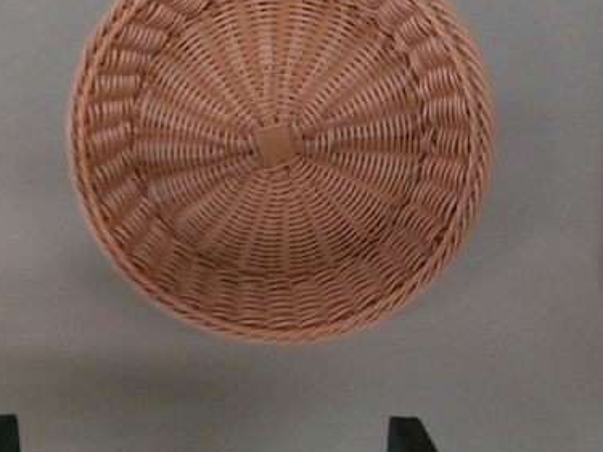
How far would I have to move to get from the point at (159, 226) to the point at (600, 430) in a straight line? (in cm) Format: JSON
=> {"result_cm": 42.6}
What distance is the point at (213, 110) from the camera at? (in cm) Format: JSON
=> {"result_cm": 46.1}
Estimate the distance between the camera and the point at (586, 341). (in cm) Format: JSON
=> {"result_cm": 54.3}
Tell me if the point at (307, 68) is nearer to the camera than 69 cm. Format: JSON
=> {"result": true}
